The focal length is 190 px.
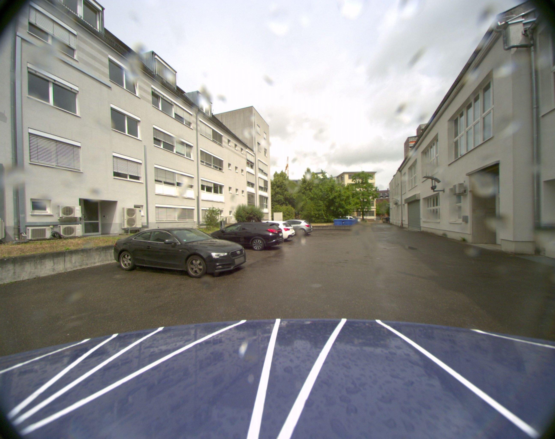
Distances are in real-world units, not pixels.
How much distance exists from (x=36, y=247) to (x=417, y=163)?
29248 millimetres

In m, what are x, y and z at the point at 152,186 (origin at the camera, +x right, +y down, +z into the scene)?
(-9.58, -2.68, 14.82)

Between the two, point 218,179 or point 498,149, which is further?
point 218,179

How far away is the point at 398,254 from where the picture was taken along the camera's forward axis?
8621mm

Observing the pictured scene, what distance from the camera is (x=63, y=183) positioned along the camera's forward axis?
33.2 feet

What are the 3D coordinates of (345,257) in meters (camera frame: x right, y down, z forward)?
(2.76, 1.48, 8.02)

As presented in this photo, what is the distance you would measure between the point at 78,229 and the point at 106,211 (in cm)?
286

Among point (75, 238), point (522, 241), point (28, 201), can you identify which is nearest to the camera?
point (522, 241)

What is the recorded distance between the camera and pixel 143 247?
603 centimetres

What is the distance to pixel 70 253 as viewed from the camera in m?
6.51

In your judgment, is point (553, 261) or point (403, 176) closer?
point (553, 261)

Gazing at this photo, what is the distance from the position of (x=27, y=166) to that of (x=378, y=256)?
16.1 meters

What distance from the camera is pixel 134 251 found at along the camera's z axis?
5969 mm

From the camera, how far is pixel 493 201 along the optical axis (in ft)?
30.5

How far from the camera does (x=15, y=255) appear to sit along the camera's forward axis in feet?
20.0

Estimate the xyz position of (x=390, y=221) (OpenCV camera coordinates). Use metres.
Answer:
(26.65, -0.12, 46.58)

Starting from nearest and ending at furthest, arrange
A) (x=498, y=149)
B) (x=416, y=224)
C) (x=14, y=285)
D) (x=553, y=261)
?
(x=14, y=285) → (x=553, y=261) → (x=498, y=149) → (x=416, y=224)

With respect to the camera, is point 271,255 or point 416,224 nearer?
point 271,255

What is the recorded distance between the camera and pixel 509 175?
23.3 feet

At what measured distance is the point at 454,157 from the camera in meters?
12.1

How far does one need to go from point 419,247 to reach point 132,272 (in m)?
12.6

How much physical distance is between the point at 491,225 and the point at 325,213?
71.0 feet

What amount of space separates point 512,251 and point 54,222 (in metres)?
19.9
